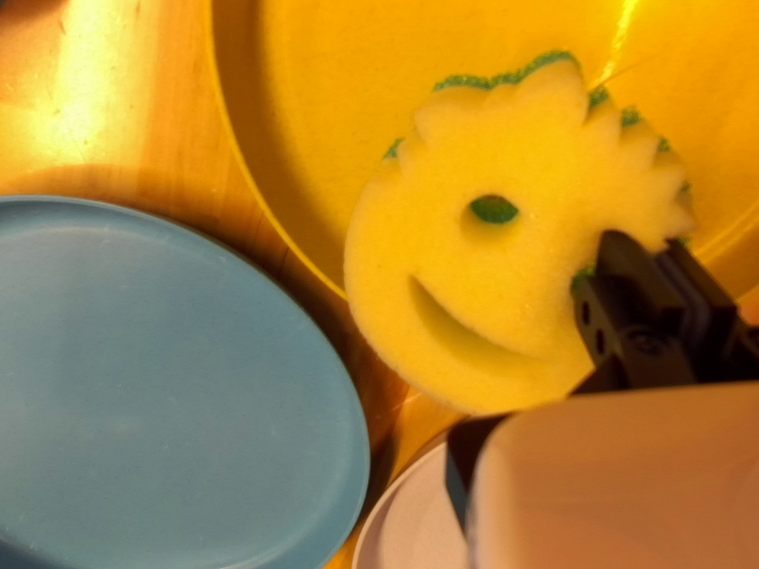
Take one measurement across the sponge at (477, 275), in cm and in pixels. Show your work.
True size ≈ 9.1 cm
Edge pixels: (405, 379), (599, 105)
Size in pixels = √((599 − 405)² + (379 − 105)²) = 336 px
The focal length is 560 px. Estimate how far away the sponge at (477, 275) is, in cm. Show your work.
Depth = focal length × true size ÷ size in pixels = 560 × 9.1 ÷ 336 = 15.2 cm
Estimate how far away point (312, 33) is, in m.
0.208
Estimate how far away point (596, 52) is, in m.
0.211
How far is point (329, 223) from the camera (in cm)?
23.7
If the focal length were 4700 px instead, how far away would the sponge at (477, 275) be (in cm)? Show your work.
Depth = focal length × true size ÷ size in pixels = 4700 × 9.1 ÷ 336 = 127.3 cm
